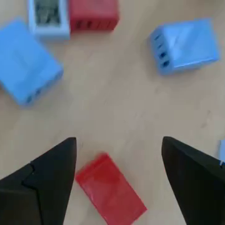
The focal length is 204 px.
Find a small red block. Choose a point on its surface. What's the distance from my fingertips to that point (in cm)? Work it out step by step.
Where the fingertips would meet: at (122, 146), depth ≈ 10.9 cm
Small red block: at (110, 186), depth ≈ 17.2 cm
Ahead = object depth - fingertip depth = 17.2 - 10.9 = 6.3 cm
Right of the fingertips ≈ -0.4 cm
Down from the fingertips ≈ 4.5 cm
Distance = √(ahead² + right² + down²) = √(6.3² + (-0.4)² + 4.5²) = 7.8 cm
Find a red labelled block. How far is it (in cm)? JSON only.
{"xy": [72, 15], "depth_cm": 17.3}
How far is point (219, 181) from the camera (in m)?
0.062
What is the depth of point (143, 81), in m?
0.209
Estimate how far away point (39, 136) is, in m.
0.180
